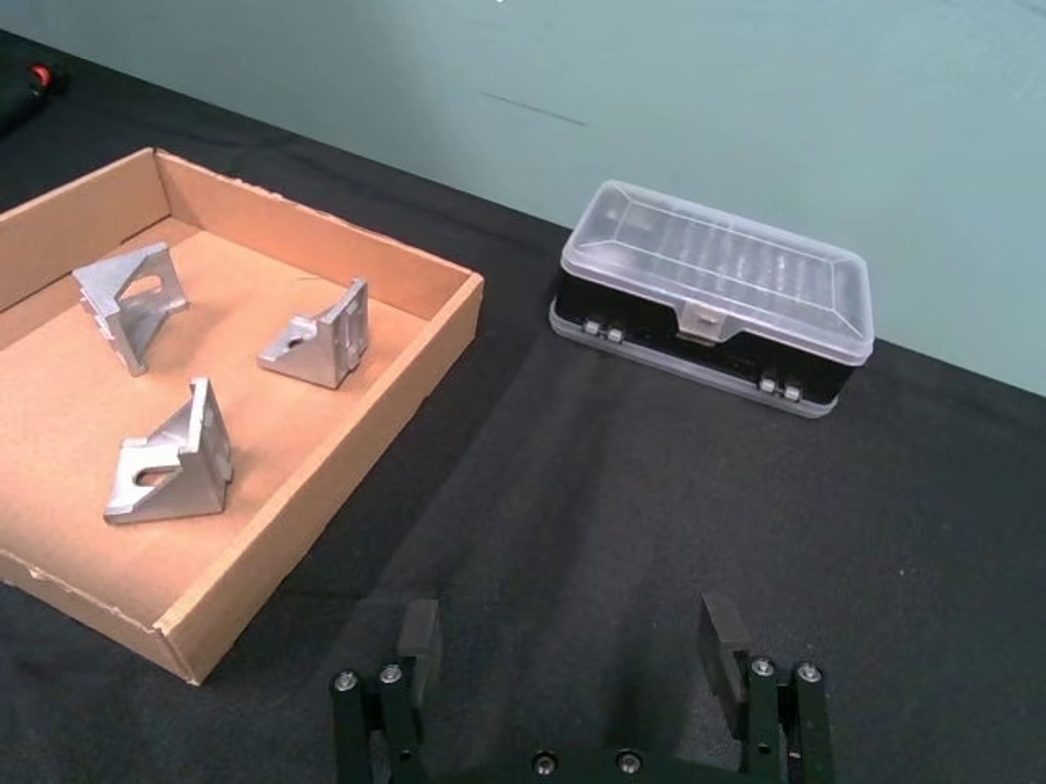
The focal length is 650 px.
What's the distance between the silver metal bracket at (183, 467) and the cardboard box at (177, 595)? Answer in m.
approximately 0.045m
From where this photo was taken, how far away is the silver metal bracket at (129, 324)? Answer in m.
approximately 0.290m
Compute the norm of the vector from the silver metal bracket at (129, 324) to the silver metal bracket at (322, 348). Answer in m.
approximately 0.094m
